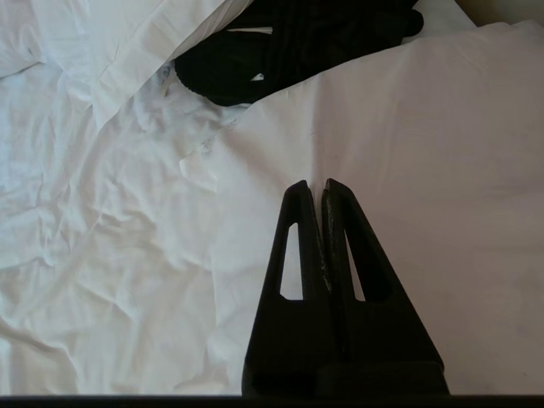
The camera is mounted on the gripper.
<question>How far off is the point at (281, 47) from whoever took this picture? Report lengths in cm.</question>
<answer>It's 51.6 cm away.</answer>
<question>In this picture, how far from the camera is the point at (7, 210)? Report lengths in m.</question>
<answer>Approximately 0.634 m.</answer>
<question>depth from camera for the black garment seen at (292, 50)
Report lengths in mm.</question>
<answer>Estimated at 510 mm.</answer>
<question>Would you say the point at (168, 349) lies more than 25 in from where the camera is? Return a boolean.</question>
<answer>False</answer>
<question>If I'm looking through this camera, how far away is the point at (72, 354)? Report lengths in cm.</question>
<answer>49.0 cm or so.</answer>
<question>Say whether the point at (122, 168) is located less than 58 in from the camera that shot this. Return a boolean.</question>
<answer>True</answer>
